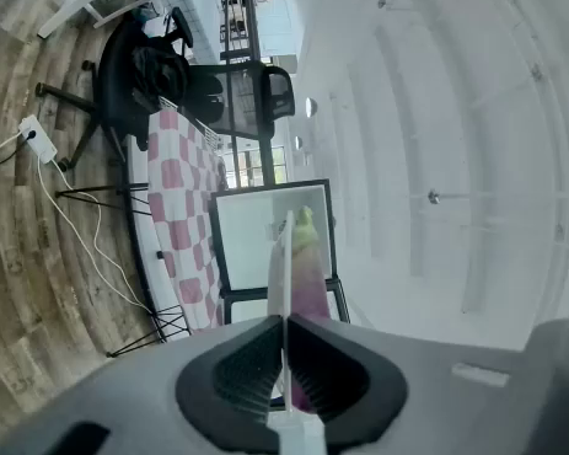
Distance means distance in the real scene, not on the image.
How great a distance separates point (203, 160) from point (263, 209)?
0.345 m

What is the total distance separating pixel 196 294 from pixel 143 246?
91.0 centimetres

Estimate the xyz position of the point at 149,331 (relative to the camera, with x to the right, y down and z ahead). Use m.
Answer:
(-1.019, 0.793, 1.100)

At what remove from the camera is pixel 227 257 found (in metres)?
0.755

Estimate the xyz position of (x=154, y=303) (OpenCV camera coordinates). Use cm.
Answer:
(-96.1, 56.4, 114.0)

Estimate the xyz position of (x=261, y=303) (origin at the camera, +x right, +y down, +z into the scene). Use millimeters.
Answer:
(-87, 288, 671)

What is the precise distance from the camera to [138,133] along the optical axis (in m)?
0.635

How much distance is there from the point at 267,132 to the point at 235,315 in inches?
37.98

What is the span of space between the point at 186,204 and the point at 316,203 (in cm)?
50.8

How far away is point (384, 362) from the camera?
0.194 ft

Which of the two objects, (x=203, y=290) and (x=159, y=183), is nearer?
(x=159, y=183)

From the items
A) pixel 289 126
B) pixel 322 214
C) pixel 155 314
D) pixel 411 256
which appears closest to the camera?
pixel 322 214

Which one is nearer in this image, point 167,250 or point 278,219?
point 167,250

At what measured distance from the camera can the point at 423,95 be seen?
235.8 centimetres

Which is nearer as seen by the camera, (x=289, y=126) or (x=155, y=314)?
(x=155, y=314)

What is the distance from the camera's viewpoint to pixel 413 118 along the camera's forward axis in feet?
9.043

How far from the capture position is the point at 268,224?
869mm

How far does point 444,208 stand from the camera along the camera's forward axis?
7.444ft

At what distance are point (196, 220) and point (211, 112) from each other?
705 millimetres

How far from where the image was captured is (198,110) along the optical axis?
873mm

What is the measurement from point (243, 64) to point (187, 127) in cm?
72.3

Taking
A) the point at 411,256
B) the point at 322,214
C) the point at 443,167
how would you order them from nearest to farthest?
the point at 322,214, the point at 443,167, the point at 411,256

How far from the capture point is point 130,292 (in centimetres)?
100.9
